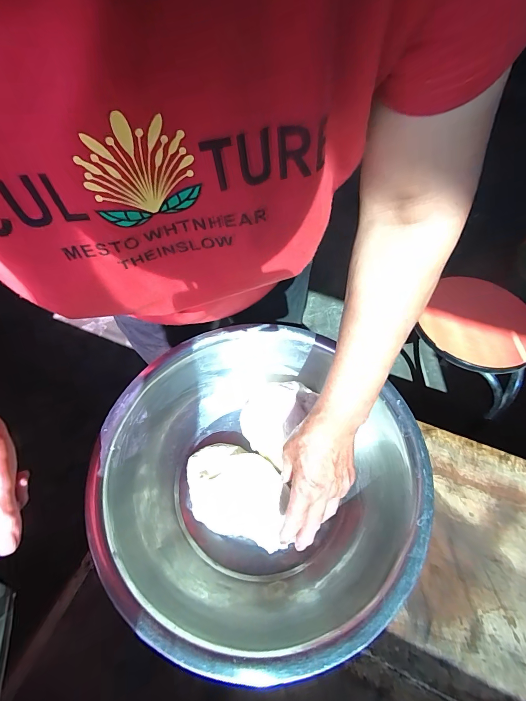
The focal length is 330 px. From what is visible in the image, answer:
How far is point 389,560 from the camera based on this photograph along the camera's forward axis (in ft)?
1.124

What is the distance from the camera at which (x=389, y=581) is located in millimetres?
309

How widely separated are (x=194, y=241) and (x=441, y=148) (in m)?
0.169

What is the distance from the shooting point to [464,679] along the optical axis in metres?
0.353

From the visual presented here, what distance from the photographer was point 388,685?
0.351m

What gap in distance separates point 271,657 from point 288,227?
35.2cm

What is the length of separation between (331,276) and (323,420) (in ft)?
3.995

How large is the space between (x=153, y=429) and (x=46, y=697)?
0.975ft

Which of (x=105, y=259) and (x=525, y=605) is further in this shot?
(x=525, y=605)

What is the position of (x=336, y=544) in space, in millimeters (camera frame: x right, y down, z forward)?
(94, 249, 419)

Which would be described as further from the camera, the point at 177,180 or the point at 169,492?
the point at 169,492

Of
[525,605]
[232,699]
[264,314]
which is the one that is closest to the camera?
[232,699]

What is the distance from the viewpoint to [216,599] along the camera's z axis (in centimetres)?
37.7

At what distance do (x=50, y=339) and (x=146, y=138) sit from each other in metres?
1.301

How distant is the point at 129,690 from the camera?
1.178 ft

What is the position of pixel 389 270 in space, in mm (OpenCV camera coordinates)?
(104, -66, 277)

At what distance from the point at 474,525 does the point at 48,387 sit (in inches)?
48.94

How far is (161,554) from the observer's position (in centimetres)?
39.2

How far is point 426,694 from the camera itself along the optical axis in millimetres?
347

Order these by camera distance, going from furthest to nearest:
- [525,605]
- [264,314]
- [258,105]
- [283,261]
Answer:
[264,314], [525,605], [283,261], [258,105]

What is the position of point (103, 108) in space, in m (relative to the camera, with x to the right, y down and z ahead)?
(-0.067, -0.102, 0.143)

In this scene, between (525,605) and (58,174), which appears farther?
(525,605)

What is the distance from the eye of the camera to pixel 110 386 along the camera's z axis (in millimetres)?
1321
